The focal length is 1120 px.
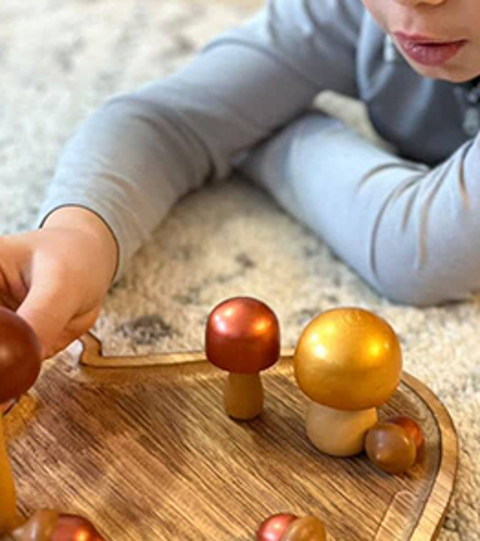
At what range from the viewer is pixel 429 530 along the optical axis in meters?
0.53

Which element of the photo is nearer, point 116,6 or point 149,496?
point 149,496

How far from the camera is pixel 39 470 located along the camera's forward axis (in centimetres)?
56

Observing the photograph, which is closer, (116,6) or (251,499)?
(251,499)

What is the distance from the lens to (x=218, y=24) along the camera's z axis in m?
1.16

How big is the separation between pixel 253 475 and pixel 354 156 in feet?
1.04

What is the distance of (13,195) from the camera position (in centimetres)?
84

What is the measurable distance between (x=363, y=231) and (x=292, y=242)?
0.08 metres

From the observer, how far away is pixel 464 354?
693 millimetres

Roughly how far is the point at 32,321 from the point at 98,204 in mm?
151

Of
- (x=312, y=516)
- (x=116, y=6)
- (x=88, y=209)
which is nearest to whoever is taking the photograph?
(x=312, y=516)

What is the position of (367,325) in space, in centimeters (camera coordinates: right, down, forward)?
(6, 3, 55)

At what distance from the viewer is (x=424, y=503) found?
0.55m

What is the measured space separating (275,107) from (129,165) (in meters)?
0.16

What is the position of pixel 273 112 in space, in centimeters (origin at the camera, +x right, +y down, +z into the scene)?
(3, -12, 87)

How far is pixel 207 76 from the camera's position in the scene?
854 mm

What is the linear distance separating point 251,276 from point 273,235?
59 mm

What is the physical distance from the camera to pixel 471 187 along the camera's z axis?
27.8 inches

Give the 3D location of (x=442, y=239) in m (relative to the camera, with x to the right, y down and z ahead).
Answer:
(0.13, -0.02, 0.71)

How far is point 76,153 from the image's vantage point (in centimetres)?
77

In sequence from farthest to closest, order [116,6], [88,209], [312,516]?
[116,6], [88,209], [312,516]

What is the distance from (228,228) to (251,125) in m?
0.09

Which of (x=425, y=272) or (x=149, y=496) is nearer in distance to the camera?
(x=149, y=496)
